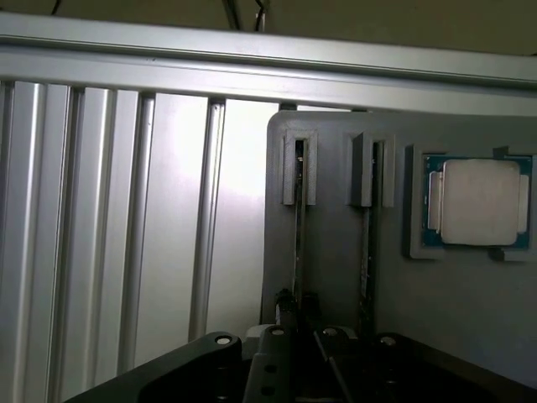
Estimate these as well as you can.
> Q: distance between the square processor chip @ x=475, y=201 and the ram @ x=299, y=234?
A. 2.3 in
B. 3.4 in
B
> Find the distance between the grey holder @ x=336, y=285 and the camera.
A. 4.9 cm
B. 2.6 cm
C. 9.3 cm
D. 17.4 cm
D
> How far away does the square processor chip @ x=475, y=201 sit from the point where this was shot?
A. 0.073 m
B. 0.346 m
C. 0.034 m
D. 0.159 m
D
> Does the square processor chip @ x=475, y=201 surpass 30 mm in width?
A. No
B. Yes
B
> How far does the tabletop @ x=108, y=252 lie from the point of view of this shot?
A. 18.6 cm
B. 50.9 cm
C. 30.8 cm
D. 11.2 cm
A
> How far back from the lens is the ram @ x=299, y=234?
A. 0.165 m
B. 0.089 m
A
